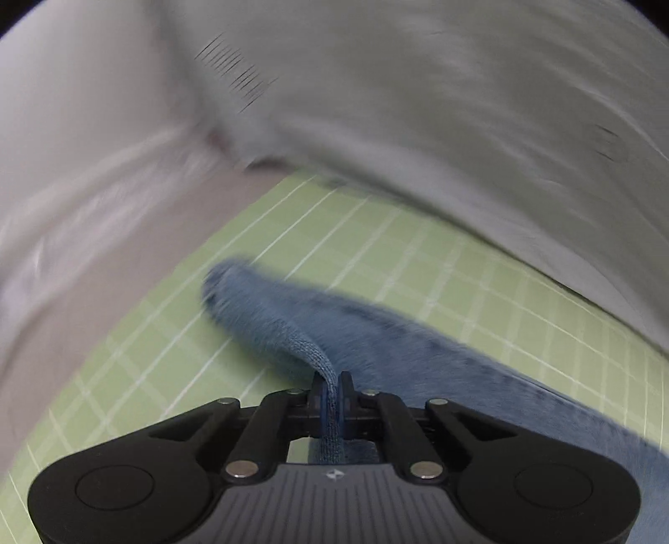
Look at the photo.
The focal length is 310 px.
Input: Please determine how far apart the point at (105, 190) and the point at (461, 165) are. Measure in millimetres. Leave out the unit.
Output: 420
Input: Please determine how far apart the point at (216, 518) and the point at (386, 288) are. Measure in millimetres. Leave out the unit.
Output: 215
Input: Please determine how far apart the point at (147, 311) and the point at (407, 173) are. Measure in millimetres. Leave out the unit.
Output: 286
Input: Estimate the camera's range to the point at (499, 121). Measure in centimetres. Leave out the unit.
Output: 22.7
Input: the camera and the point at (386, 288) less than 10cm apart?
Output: nope
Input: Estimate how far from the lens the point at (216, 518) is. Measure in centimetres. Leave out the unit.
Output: 4.3
